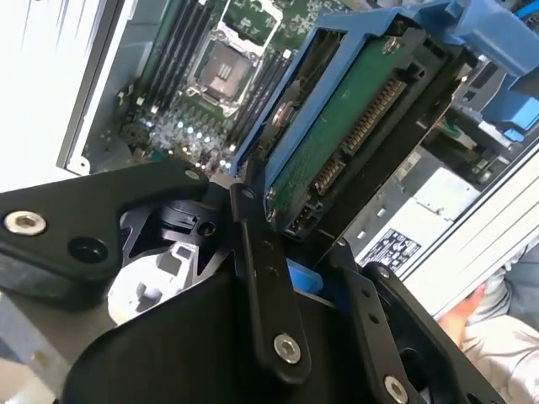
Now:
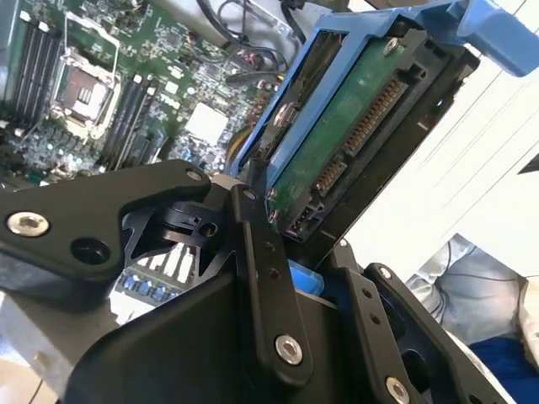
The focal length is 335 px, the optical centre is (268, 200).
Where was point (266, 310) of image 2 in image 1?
on the gripper
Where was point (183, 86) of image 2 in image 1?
hidden
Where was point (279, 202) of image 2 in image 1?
moved
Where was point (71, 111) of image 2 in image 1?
[207, 88]
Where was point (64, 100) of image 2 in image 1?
[202, 77]
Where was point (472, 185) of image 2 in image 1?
out of view
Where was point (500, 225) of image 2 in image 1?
out of view
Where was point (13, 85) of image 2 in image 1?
[155, 61]
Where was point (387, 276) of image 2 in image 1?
on the gripper
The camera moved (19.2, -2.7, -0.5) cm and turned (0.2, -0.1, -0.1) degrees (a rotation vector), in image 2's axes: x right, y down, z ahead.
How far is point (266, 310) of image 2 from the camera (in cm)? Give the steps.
Match in image 1: it moves with the camera, so can't triangulate
Estimated depth ≈ 7.2 cm
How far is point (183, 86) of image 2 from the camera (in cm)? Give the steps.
Match in image 1: hidden, so can't triangulate
Estimated depth ≈ 45.3 cm
